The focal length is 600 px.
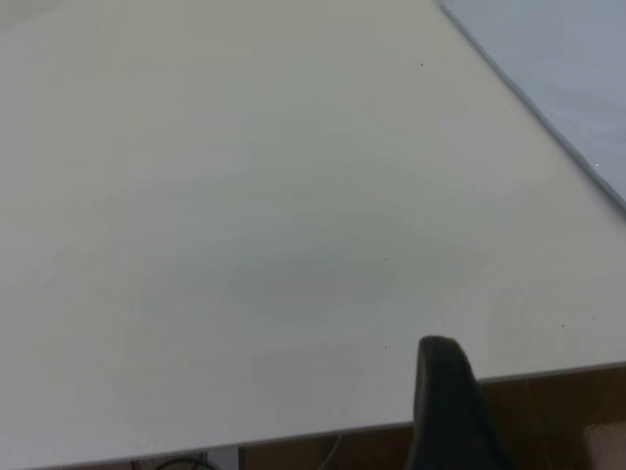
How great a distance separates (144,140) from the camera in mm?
554

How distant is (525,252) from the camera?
0.497 metres

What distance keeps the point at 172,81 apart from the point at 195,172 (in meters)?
0.108

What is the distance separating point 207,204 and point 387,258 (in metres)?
0.163

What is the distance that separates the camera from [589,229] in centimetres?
50.5

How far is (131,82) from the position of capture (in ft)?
1.915

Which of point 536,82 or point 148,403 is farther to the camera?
point 536,82

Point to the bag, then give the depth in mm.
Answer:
(558,79), 568 mm

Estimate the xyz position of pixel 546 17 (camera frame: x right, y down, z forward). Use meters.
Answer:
(0.225, -0.224, 0.602)

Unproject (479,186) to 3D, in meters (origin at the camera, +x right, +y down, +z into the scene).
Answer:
(0.140, -0.049, 0.524)

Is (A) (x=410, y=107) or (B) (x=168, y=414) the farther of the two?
(A) (x=410, y=107)

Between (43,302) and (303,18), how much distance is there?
0.369 metres

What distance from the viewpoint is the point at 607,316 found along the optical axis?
47.3cm

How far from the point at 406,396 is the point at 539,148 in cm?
48.8

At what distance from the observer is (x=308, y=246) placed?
502 mm

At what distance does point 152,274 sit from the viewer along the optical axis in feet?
1.621

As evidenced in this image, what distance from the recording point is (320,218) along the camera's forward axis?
0.514 metres
